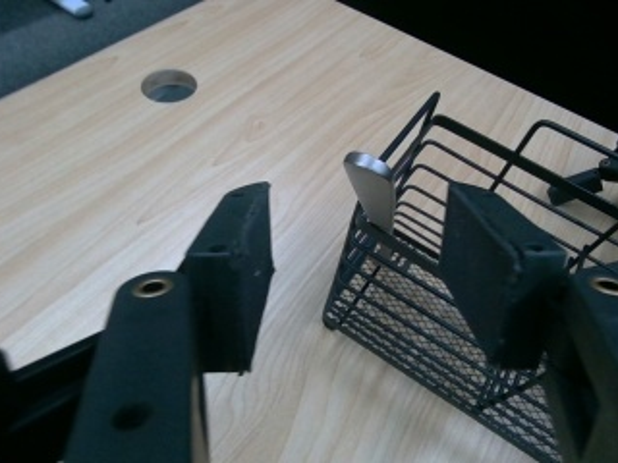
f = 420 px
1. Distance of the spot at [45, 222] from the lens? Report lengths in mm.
302
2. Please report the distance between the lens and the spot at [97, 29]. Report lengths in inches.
61.1
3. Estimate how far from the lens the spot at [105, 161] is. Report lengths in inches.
13.3
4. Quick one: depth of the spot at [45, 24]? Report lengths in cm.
154.6
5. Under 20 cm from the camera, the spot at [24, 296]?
no
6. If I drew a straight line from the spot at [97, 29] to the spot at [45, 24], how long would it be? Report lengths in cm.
17.7
